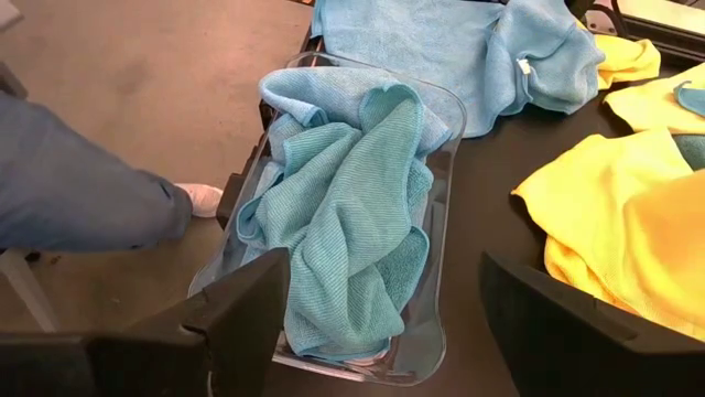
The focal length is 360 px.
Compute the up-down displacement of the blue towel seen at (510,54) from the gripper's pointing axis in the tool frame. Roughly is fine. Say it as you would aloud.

up seven centimetres

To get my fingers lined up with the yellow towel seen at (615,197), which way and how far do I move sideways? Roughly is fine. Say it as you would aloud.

right twenty-seven centimetres

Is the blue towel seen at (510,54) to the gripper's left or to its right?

right

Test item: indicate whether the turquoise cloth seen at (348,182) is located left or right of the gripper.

left

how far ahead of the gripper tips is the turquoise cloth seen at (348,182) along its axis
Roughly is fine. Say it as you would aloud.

fifteen centimetres

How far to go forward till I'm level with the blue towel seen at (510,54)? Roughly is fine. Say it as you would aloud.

forty centimetres

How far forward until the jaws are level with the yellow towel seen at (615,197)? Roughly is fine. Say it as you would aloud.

twenty-seven centimetres

